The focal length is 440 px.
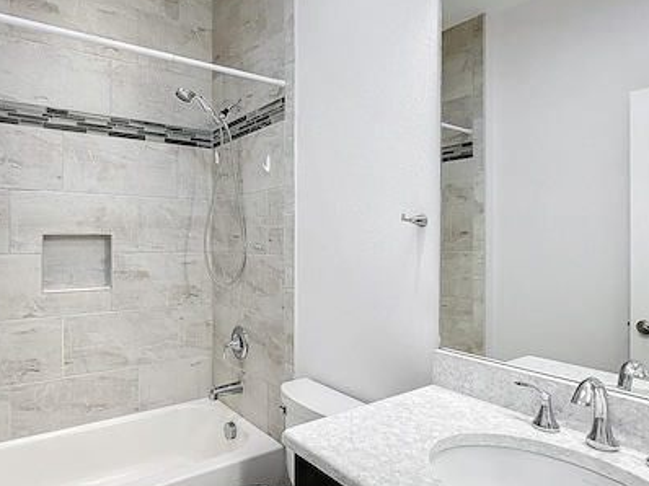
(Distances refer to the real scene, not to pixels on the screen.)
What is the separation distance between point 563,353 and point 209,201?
5.88ft

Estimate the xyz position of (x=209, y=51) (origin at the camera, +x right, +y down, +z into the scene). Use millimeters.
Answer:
(-656, -1073, 2417)

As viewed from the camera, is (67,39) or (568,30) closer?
(568,30)

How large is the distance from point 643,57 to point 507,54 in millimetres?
302

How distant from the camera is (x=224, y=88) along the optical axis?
2280 millimetres

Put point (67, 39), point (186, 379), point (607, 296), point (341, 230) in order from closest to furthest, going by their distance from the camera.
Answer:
point (607, 296) < point (341, 230) < point (67, 39) < point (186, 379)

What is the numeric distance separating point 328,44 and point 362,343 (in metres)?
1.09

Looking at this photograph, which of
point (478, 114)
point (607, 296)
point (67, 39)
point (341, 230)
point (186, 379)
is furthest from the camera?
point (186, 379)

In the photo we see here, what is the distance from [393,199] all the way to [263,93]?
37.1 inches

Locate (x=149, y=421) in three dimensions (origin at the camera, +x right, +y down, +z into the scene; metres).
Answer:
(-0.88, 0.89, 2.12)

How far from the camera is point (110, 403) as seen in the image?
2051 mm

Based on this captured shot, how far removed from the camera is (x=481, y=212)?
4.05 feet

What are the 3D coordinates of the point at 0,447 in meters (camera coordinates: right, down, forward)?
(-1.39, 0.88, 1.74)

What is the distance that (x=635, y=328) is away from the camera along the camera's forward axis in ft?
3.22

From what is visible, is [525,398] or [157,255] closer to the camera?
[525,398]

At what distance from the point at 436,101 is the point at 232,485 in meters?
1.54

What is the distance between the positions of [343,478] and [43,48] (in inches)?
83.4

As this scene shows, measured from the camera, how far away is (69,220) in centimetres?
192

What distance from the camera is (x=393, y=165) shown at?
1.41 metres

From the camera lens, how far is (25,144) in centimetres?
181

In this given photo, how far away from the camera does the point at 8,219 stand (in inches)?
69.7

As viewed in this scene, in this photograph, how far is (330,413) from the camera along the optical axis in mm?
1436

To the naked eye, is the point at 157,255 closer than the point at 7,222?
No
